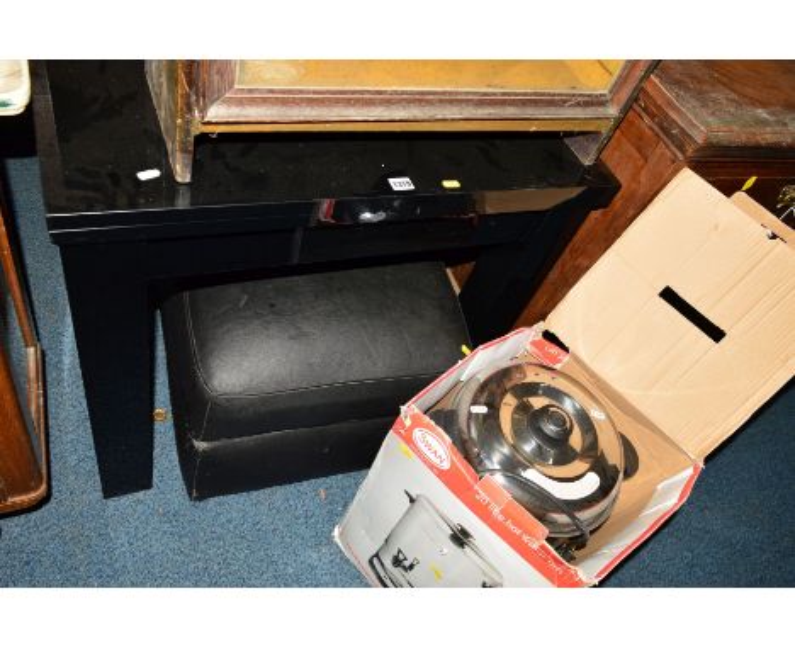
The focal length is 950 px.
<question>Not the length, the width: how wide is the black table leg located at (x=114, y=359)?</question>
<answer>Approx. 0.13 m</answer>
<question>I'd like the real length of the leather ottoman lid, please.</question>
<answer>Approx. 0.62 m</answer>
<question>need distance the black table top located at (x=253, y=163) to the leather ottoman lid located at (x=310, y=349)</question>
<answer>Approx. 0.44 m</answer>
